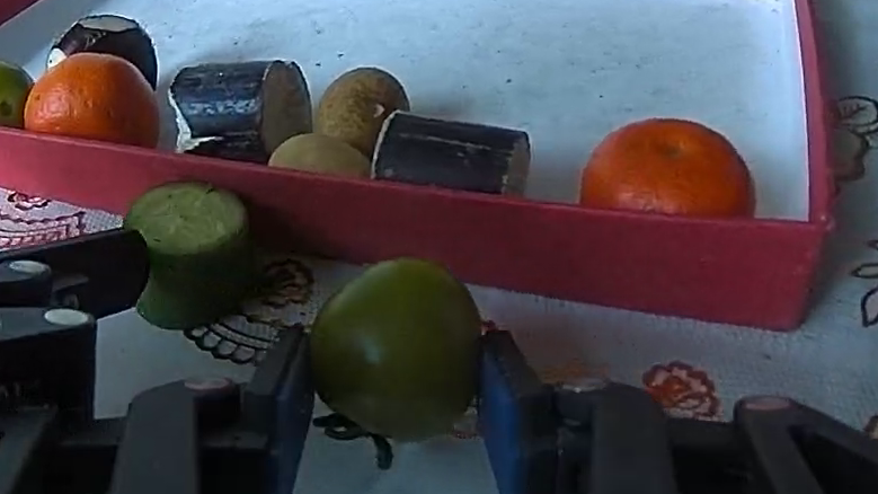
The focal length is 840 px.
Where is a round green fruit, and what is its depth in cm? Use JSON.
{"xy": [395, 342], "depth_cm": 13.2}
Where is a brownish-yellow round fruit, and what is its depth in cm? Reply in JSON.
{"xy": [357, 103], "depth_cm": 24.1}
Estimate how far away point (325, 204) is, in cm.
20.7
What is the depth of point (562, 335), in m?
0.193
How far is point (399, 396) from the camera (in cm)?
13.1
